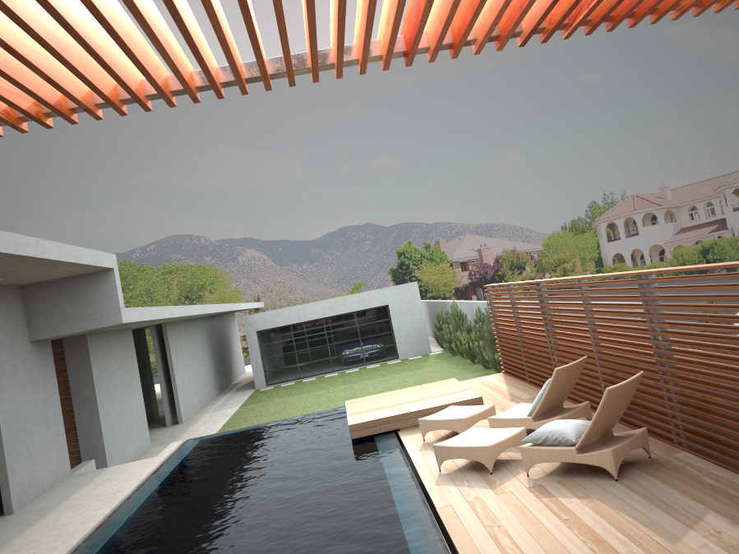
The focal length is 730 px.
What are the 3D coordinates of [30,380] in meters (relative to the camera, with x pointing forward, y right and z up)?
(11.76, -5.38, -1.64)

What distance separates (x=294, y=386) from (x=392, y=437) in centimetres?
1585

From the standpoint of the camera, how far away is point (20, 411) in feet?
37.0

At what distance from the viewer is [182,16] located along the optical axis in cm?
237

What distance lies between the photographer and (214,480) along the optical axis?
32.9 feet

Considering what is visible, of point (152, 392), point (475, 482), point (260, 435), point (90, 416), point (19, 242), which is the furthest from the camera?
point (152, 392)

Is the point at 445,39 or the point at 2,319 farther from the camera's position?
the point at 2,319

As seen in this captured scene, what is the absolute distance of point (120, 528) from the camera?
856 centimetres

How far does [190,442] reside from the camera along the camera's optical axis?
13.7m

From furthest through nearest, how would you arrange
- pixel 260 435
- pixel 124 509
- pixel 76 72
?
pixel 260 435
pixel 124 509
pixel 76 72

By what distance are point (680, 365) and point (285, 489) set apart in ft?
15.3

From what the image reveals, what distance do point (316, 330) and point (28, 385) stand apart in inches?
659

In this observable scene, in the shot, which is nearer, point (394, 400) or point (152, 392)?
point (394, 400)

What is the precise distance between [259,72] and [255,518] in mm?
5749

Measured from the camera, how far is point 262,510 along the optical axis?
26.4ft

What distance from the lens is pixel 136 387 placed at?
1761 cm

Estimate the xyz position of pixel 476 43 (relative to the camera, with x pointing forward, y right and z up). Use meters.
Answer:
(3.32, 0.50, 1.09)

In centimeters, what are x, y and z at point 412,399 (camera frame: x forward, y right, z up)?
(1186, 69, -196)

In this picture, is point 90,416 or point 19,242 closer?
point 19,242

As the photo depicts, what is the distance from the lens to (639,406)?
7.93 meters

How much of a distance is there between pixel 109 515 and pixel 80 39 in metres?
8.11

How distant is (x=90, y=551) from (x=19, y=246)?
11.4 ft

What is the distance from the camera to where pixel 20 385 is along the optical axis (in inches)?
448
